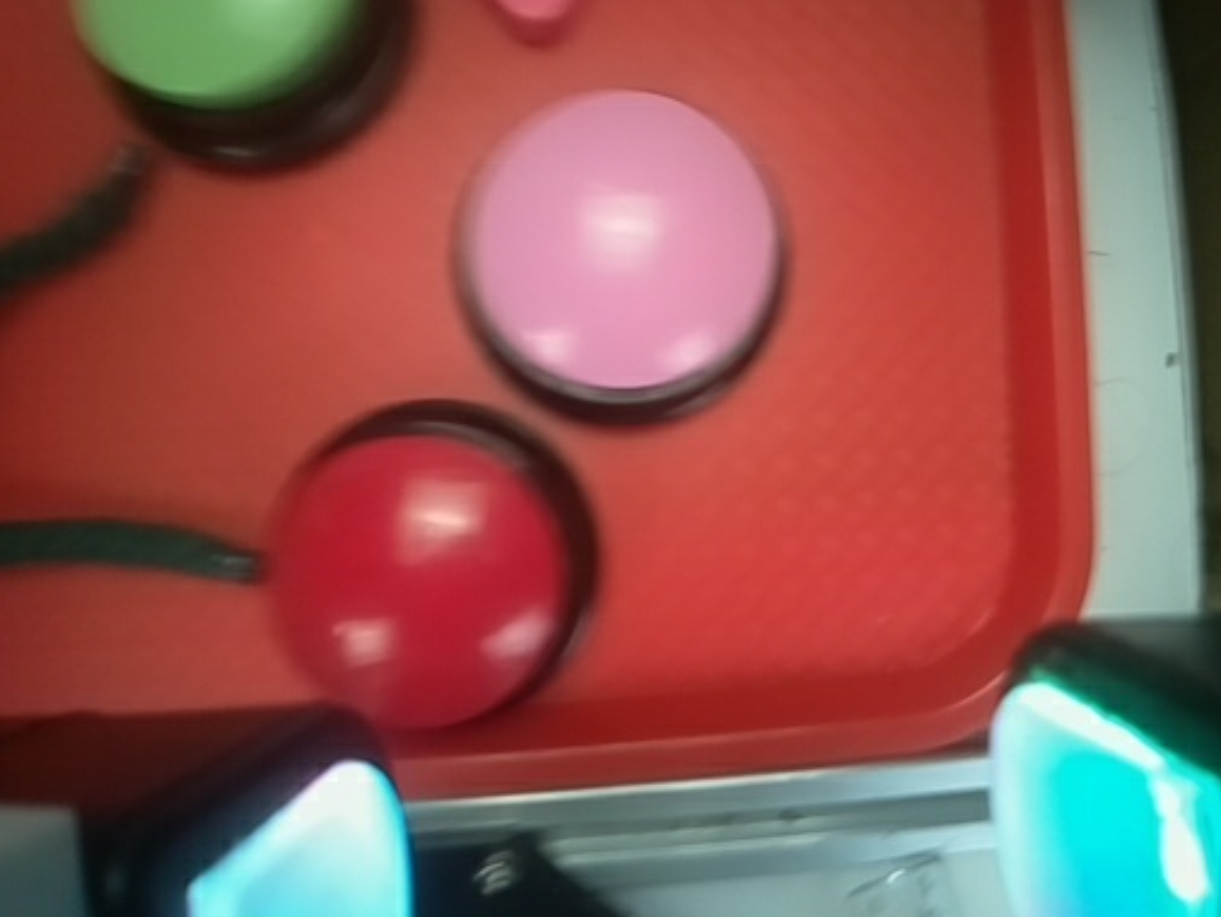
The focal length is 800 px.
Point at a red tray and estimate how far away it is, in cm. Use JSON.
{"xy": [836, 548], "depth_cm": 22.0}
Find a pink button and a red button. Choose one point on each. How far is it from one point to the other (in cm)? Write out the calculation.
Pink button: at (623, 237), depth ≈ 18.2 cm
Red button: at (423, 587), depth ≈ 18.3 cm
Gap in the image plane ≈ 9.3 cm
Depth gap = 18.3 - 18.2 = 0.1 cm
Straight-line distance = √(gap in the image plane² + depth gap²) = √(9.3² + 0.1²) = 9.3 cm
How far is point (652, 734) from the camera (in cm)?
21.1
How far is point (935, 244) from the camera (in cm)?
22.1
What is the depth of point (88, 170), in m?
0.204
